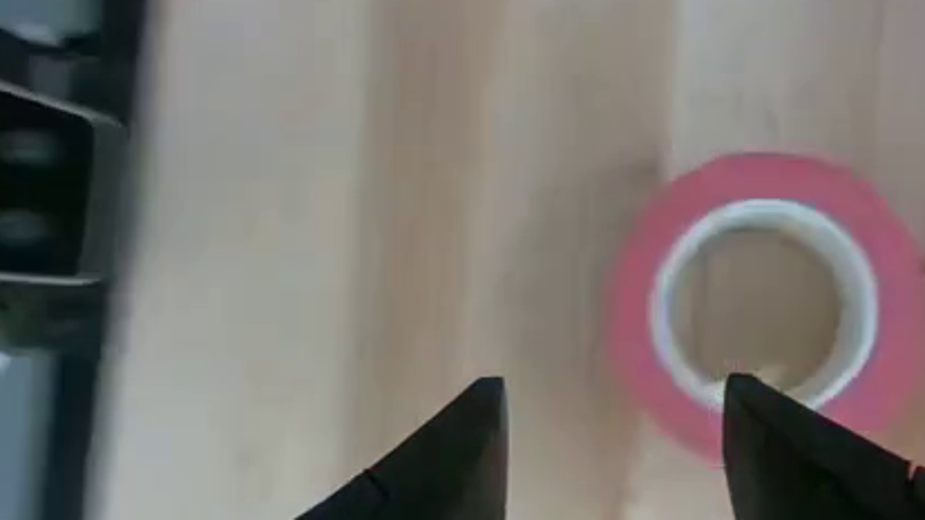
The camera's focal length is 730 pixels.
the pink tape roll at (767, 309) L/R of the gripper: Right.
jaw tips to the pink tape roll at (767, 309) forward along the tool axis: 58 millimetres.
